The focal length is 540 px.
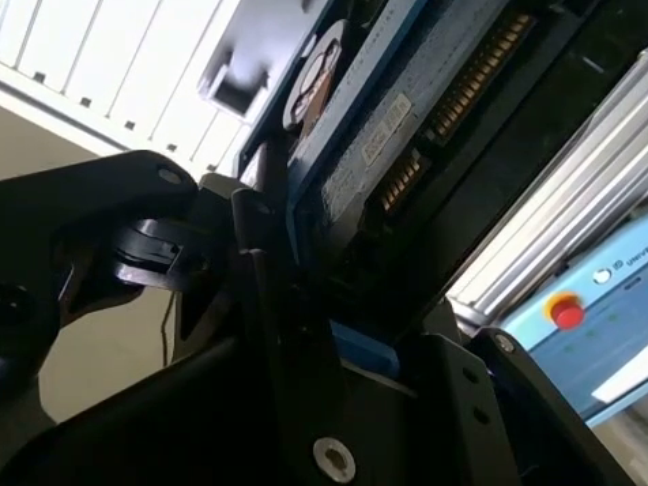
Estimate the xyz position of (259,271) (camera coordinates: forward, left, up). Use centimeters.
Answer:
(9.0, 1.1, -0.5)

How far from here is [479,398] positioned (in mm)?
92

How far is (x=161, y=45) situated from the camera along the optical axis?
42.4 cm

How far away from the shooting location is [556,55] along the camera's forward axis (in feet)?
0.281

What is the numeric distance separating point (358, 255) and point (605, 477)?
0.185 ft

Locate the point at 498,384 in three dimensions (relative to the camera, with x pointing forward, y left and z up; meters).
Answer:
(0.115, -0.037, -0.030)

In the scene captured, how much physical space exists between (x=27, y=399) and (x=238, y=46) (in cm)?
40.2

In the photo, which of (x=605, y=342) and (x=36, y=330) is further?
(x=605, y=342)

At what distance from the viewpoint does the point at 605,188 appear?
53.2cm

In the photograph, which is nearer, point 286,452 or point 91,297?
point 286,452

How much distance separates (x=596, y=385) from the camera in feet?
2.063

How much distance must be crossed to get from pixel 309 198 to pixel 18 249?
0.226 feet

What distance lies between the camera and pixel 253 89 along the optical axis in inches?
17.27

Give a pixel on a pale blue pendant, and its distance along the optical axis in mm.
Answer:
(626, 323), 580 mm

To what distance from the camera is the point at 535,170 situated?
9.1 cm

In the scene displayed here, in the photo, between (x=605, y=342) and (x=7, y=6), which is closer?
(x=7, y=6)

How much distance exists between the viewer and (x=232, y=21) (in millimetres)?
413

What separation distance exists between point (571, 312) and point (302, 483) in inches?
21.02
